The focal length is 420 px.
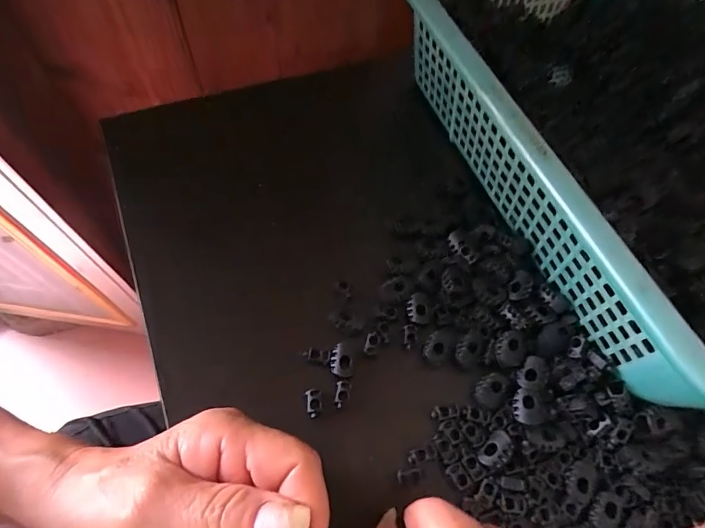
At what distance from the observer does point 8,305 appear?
83.3 centimetres

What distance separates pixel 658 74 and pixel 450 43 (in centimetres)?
20.7

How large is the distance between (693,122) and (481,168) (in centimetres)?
18.3

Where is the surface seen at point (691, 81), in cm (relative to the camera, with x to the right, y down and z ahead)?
(27.5, -14.8, 34.0)

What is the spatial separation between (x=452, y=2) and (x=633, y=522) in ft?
1.237

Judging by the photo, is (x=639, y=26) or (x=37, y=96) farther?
(x=639, y=26)

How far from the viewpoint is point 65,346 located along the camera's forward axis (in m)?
0.997

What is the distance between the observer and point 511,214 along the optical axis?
0.290m

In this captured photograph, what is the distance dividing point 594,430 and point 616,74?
0.988 ft

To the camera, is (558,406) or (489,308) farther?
(489,308)

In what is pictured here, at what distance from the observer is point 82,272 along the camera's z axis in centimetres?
63.3

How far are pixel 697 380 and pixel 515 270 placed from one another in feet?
0.389

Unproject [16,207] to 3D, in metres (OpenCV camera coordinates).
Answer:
(-0.386, -0.065, 0.482)

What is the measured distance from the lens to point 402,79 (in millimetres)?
409

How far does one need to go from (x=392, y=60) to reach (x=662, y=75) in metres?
0.227

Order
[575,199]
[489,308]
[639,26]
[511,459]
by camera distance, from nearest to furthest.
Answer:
[575,199]
[511,459]
[489,308]
[639,26]

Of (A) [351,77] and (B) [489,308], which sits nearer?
(B) [489,308]

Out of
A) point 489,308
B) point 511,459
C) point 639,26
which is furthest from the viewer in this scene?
point 639,26

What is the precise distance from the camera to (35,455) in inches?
7.69

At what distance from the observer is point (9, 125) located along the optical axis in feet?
1.175

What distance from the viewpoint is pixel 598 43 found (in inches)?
14.78

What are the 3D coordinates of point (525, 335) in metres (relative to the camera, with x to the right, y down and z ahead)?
(0.106, 0.043, 0.257)

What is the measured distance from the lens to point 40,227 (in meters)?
0.517
